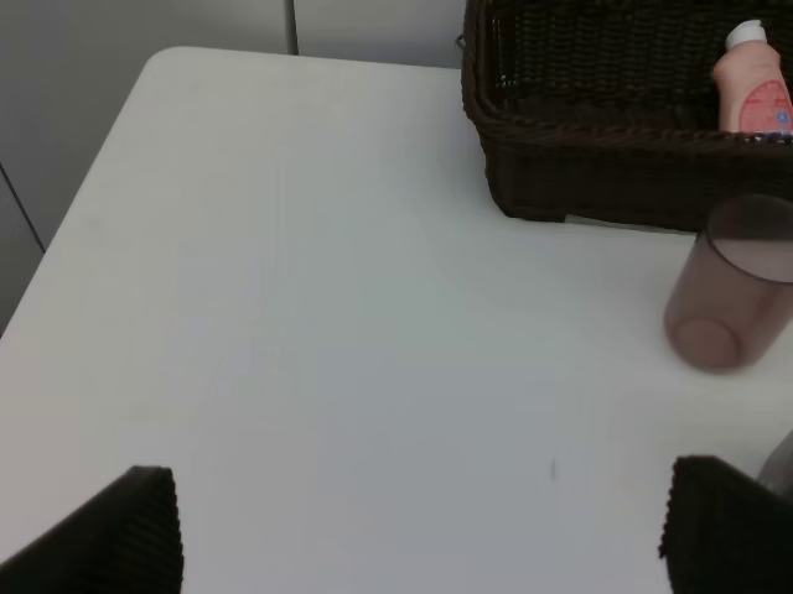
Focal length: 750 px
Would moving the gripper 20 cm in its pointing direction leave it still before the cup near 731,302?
yes
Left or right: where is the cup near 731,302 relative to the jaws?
Hmm, right.
